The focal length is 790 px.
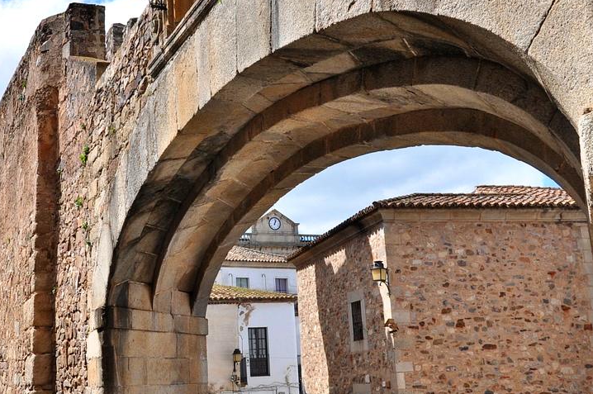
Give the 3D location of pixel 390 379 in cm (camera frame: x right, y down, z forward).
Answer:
(164, 324, 1436)

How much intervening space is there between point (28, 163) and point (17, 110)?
4.98 ft

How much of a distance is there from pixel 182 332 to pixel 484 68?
4950 millimetres

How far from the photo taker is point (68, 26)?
8.89m

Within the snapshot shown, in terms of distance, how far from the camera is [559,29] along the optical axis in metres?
2.64

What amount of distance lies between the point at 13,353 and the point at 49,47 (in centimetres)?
406

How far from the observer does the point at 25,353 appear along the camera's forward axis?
30.7ft

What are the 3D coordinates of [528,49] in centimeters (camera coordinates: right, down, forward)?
(78, -50, 277)

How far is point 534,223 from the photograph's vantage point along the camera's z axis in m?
15.2

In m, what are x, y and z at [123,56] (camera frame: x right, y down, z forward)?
(-1.61, -1.31, 7.20)

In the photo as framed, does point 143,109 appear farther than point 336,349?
No

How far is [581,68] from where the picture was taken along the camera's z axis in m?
2.55

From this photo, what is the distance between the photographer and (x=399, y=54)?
177 inches

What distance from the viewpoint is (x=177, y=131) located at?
5.67 m

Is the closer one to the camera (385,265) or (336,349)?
(385,265)

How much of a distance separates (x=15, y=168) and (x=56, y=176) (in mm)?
1931

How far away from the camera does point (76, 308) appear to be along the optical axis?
816cm

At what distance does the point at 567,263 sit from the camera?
15189 mm

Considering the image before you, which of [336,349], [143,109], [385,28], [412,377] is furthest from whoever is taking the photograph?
[336,349]

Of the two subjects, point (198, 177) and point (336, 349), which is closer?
point (198, 177)

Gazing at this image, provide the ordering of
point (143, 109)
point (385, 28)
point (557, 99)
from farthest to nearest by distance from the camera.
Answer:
point (143, 109)
point (385, 28)
point (557, 99)

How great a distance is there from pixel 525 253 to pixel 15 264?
921cm

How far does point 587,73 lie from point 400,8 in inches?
43.0
